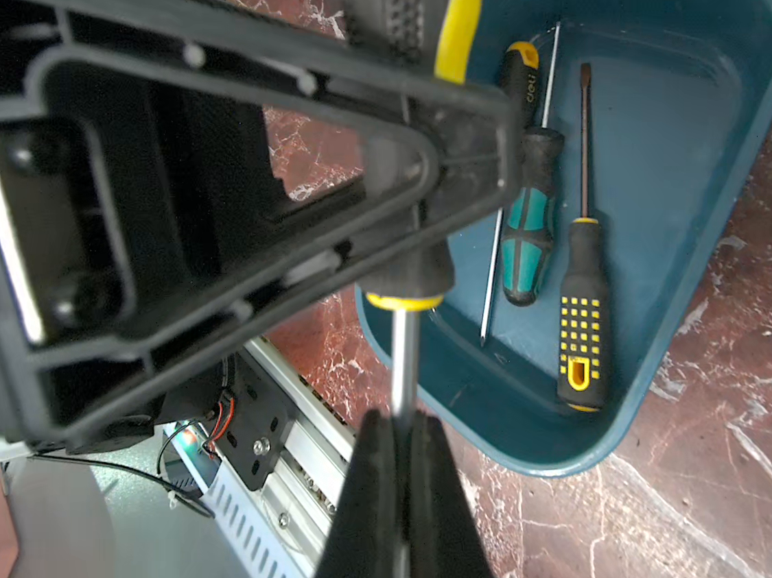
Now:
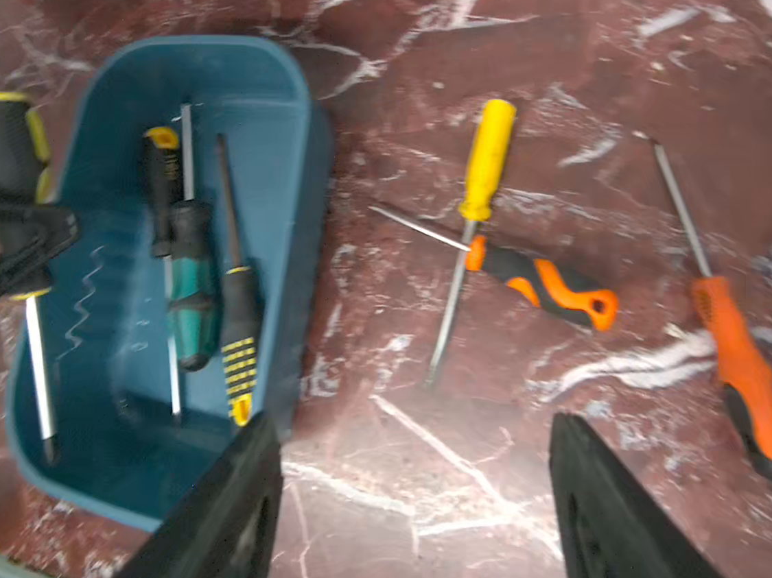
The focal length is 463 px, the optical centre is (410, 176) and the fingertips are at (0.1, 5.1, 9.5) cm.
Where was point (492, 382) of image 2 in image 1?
out of view
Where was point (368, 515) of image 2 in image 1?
[693, 551]
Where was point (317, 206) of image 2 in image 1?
[737, 184]
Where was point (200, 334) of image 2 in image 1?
[536, 272]
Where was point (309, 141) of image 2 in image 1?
out of view
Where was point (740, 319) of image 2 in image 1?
out of view
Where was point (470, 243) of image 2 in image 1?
out of view
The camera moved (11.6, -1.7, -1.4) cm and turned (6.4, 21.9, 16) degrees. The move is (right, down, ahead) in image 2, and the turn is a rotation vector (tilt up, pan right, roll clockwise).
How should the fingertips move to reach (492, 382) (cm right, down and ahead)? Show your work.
In image 1: out of view, so can't triangulate
Estimated depth ≈ 26.0 cm
Right of the camera ≈ 4.6 cm
Down from the camera ≈ 10.8 cm
Offset = (right, down, depth) - fingertips = (4.6, 10.8, 26.0) - (0.1, 5.1, 9.5) = (4.5, 5.7, 16.5) cm
Between the fingers? no
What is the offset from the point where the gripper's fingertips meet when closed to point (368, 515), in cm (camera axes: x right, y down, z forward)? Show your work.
In image 1: (693, 551)
Lens distortion: small
With the camera's turn undone = (693, 551) rotated by (-6.4, -21.9, -16) degrees = (588, 502)
Disparity in x = 588 - 368 = 220 px
Pixels from centre = 588 - 410 = 178 px
Depth = (focal length × move right - pixels from centre × move ahead) / disparity = (463 × 11.6 - 178 × (-1.4)) / 220 = (5370.8 - (-249.2)) / 220 = 5620 / 220 = 25.5 cm
Right of the camera ≈ -2.3 cm
Down from the camera ≈ 17.5 cm
Offset = (right, down, depth) - fingertips = (-2.3, 17.5, 25.5) - (0.1, 5.1, 9.5) = (-2.4, 12.4, 16.0) cm
Between the fingers? no
